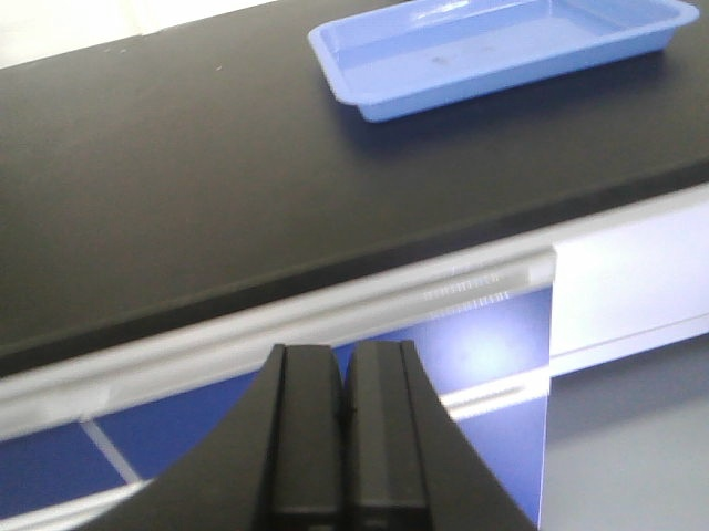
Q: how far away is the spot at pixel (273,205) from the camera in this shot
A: Roughly 0.416 m from the viewpoint.
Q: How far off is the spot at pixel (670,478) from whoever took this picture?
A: Roughly 0.933 m.
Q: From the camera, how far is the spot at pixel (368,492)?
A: 0.074 m from the camera.
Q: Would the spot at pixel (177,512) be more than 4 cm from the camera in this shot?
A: Yes
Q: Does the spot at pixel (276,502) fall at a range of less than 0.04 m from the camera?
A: No
